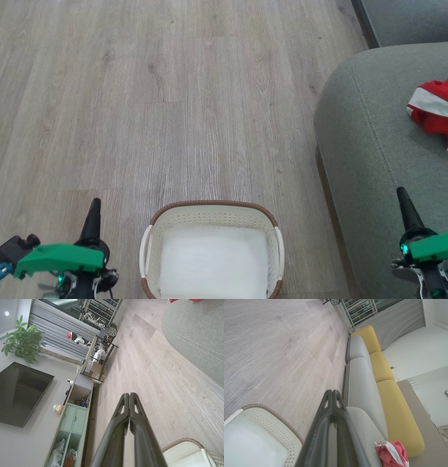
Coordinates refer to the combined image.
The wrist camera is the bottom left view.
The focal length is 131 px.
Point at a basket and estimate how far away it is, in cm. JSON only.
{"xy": [183, 447], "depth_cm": 41.3}
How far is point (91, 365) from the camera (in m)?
2.545
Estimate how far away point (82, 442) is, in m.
1.562
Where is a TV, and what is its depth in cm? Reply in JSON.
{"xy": [8, 394], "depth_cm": 185.1}
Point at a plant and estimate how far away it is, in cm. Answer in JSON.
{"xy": [24, 342], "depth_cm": 269.3}
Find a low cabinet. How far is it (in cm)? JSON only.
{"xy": [73, 417], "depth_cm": 181.1}
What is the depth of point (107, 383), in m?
2.210
